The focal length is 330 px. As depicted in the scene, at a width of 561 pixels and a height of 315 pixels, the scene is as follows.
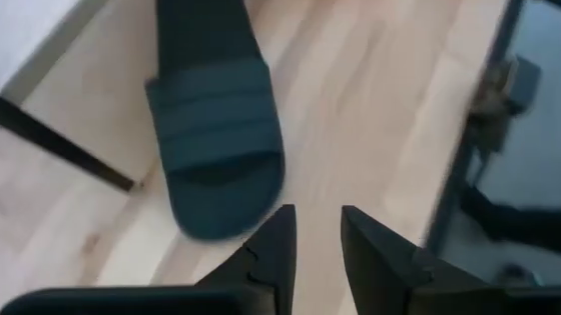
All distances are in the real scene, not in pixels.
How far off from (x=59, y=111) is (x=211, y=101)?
143 millimetres

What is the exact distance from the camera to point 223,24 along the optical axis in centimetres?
25.8

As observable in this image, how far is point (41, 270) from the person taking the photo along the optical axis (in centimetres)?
24.4

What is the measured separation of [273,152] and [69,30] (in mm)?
222

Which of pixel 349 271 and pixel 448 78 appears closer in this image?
pixel 349 271

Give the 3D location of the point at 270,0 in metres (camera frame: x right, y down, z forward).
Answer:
(-0.009, -0.157, 0.327)

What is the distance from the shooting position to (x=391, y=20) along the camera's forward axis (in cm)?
33.3

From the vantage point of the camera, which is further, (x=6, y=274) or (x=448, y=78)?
(x=448, y=78)

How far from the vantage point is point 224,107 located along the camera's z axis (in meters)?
0.235

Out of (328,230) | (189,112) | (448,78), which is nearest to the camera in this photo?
(189,112)

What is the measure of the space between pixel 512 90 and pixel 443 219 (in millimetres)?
121

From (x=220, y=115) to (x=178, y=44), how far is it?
0.223ft

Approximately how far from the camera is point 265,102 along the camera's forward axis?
9.62 inches

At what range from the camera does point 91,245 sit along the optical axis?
0.251 metres

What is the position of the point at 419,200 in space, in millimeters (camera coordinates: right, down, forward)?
(124, 38, 283)

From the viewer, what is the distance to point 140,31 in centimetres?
30.4

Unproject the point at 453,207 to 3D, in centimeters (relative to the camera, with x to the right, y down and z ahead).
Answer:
(15.6, 4.5, 28.4)

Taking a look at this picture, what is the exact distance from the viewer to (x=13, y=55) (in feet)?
0.944

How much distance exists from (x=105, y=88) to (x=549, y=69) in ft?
1.463

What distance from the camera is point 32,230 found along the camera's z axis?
25.1cm

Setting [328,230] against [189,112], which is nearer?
[189,112]

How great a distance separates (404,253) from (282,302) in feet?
0.094

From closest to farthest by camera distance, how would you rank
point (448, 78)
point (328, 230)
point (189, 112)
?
point (189, 112)
point (328, 230)
point (448, 78)
